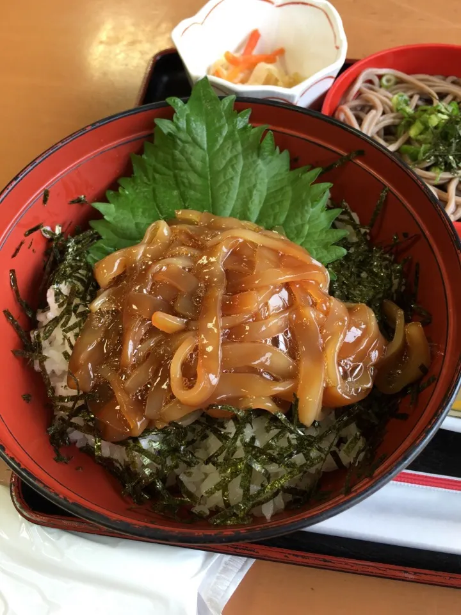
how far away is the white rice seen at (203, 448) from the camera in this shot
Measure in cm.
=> 19.8 cm
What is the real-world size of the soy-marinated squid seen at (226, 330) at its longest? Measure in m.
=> 0.100 m
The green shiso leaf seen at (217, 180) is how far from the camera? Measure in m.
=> 0.226 m
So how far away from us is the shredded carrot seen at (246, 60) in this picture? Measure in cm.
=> 27.3 cm
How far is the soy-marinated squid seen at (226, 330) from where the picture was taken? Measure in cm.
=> 18.4 cm
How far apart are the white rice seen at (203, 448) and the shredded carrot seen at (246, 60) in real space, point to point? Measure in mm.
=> 169 mm
